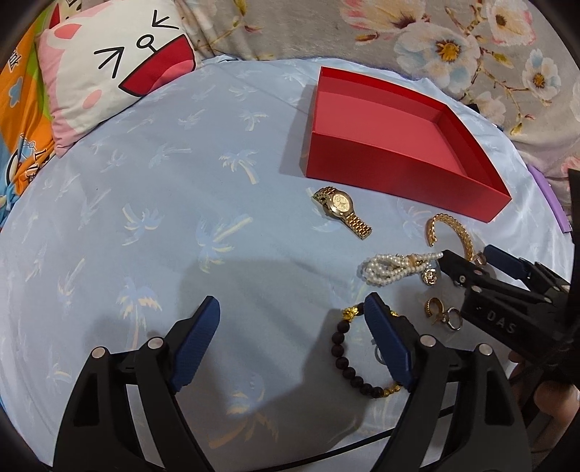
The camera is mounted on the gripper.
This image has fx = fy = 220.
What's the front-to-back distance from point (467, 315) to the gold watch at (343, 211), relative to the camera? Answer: 7.8 centimeters
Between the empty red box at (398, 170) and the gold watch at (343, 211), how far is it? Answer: 6.6 centimeters
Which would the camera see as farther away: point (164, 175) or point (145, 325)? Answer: point (164, 175)
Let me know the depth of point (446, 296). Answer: 14.4 centimeters
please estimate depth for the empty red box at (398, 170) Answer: 17.3 centimeters
